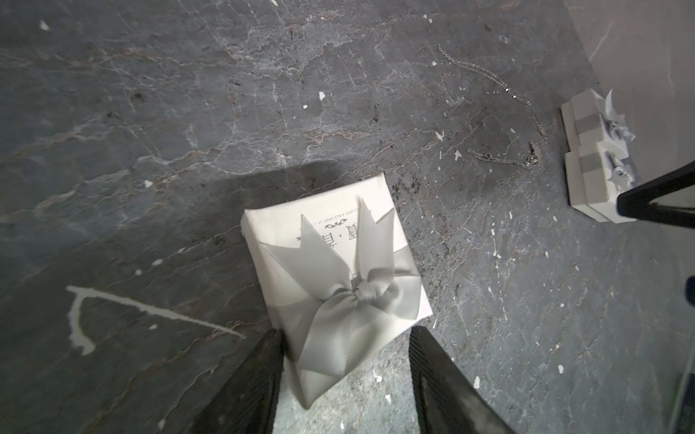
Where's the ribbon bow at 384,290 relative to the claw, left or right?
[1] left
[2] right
[2] right

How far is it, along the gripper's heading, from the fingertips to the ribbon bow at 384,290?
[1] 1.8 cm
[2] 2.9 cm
[1] 1.8 cm

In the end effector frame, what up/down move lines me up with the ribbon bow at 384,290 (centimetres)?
0.9 cm up

